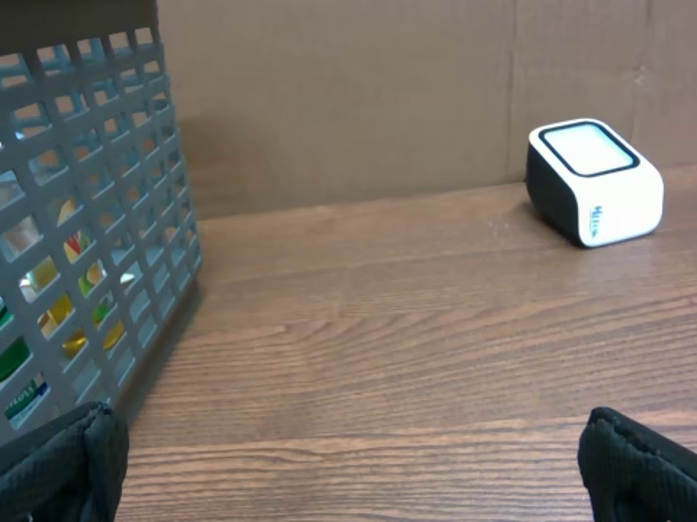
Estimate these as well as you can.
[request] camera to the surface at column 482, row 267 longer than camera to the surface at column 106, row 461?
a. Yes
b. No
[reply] a
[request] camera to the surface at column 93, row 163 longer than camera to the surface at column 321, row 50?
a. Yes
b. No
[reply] b
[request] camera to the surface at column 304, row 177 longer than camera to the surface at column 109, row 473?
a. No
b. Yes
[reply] b
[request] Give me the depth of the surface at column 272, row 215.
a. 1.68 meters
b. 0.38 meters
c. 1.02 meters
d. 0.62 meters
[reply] d
